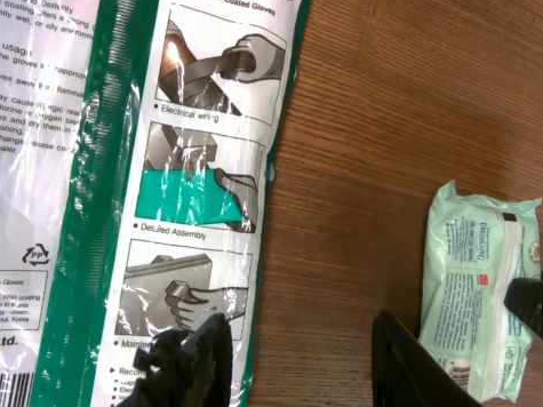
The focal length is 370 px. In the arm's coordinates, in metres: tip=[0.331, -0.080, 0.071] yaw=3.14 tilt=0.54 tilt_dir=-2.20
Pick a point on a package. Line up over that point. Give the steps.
Package: at (193, 68)
Spot straight below the gripper: (248, 275)
Offset right in the image ≈ -0.023 m
Offset up in the image ≈ 0.086 m
Image right, in the arm's axes = (cos(yaw), sin(yaw)) = (cos(3.14), sin(3.14)) = (-1.000, 0.002)
Image up, in the arm's axes = (-sin(yaw), cos(yaw)) = (-0.002, -1.000)
Move = offset right × image right + offset up × image up = -0.023 × (-1.000, 0.002) + 0.086 × (-0.002, -1.000) = (0.023, -0.086) m
Goal = tip + move = (0.331, -0.080) + (0.023, -0.086) = (0.354, -0.166) m
Length of the move = √(0.023² + (-0.086)²) = 0.089 m
Lined up already (within 0.02 m)? 0.089 ≥ 0.02, so no
